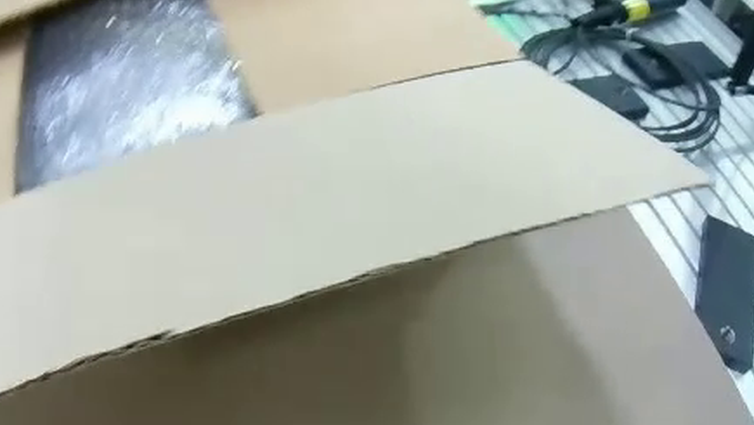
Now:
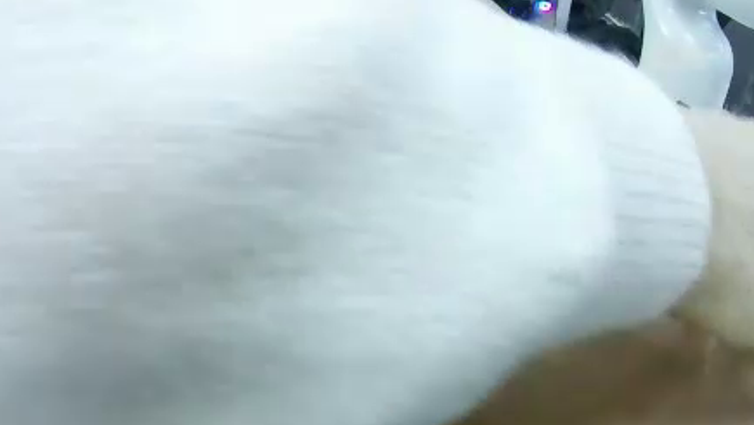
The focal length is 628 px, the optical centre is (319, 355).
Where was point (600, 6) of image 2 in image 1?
out of view
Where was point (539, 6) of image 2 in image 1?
out of view
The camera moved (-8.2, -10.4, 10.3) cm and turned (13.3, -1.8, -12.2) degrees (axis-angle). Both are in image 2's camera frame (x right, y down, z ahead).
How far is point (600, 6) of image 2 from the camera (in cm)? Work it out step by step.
Same point in image 1: out of view, so can't triangulate
Depth: about 201.5 cm
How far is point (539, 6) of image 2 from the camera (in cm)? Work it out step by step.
Same point in image 1: out of view, so can't triangulate
Depth: about 211.1 cm
